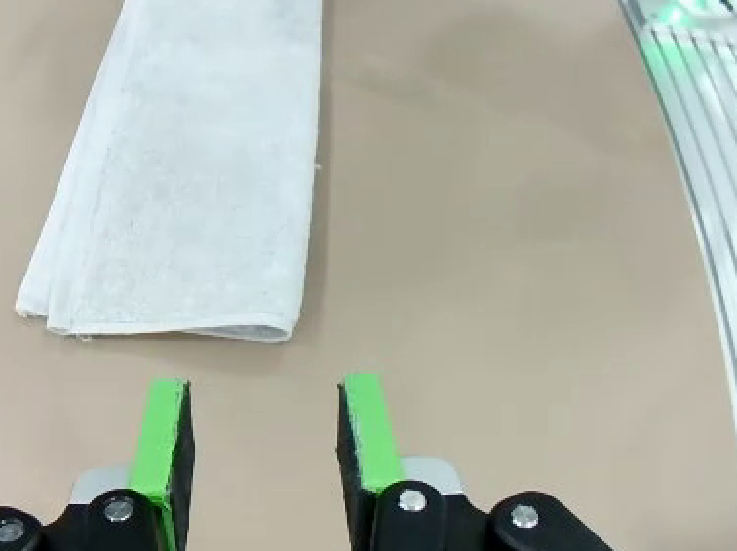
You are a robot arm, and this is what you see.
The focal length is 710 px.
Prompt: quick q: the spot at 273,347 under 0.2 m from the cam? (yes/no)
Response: no

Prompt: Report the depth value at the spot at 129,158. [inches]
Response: 18.2

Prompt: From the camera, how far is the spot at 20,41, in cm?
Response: 52.0

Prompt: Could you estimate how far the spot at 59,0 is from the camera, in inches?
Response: 21.6

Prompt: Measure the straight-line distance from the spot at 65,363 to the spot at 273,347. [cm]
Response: 12.4

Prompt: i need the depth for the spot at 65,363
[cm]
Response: 38.8

